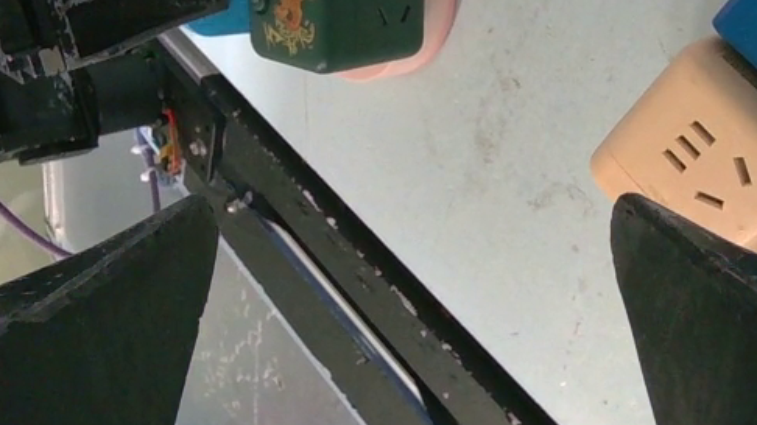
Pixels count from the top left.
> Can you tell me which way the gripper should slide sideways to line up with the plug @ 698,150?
Right.
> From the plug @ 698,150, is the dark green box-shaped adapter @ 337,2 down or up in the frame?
Up.
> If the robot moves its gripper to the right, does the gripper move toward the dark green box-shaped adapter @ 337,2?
No.
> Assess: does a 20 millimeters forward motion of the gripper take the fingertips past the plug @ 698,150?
No.
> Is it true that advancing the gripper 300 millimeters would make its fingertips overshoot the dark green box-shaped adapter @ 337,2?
Yes.
